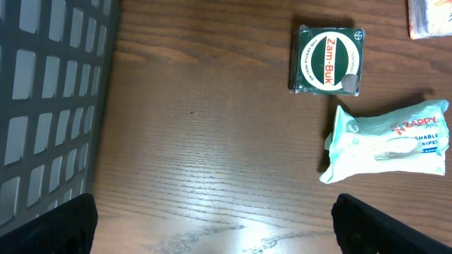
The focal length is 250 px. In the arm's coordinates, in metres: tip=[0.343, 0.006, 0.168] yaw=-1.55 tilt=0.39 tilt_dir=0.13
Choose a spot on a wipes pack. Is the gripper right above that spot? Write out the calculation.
Wipes pack: at (394, 141)
Where the gripper would land: (218, 141)
Error right in the picture ≈ 0.164 m
Error up in the picture ≈ 0.009 m
Picture right, in the arm's axes = (cos(yaw), sin(yaw)) = (cos(-1.55), sin(-1.55)) = (0.021, -1.000)
Picture up, in the arm's axes = (-sin(yaw), cos(yaw)) = (1.000, 0.021)
Move = error right · picture right + error up · picture up = 0.164 · (0.021, -1.000) + 0.009 · (1.000, 0.021) = (0.012, -0.164) m
Target = tip + move = (0.343, 0.006) + (0.012, -0.164) = (0.355, -0.158) m
Distance to move = √(0.012² + (-0.164)²) = 0.164 m
Lined up (within 0.02 m)? 0.164 ≥ 0.02, so no
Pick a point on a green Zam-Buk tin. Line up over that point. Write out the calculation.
Green Zam-Buk tin: at (327, 48)
Where the gripper would land: (218, 141)
Error right in the picture ≈ 0.103 m
Error up in the picture ≈ 0.095 m
Picture right, in the arm's axes = (cos(yaw), sin(yaw)) = (cos(-1.55), sin(-1.55)) = (0.021, -1.000)
Picture up, in the arm's axes = (-sin(yaw), cos(yaw)) = (1.000, 0.021)
Move = error right · picture right + error up · picture up = 0.103 · (0.021, -1.000) + 0.095 · (1.000, 0.021) = (0.097, -0.101) m
Target = tip + move = (0.343, 0.006) + (0.097, -0.101) = (0.440, -0.095) m
Distance to move = √(0.097² + (-0.101)²) = 0.140 m
Already lined up (within 0.02 m)? 0.140 ≥ 0.02, so no
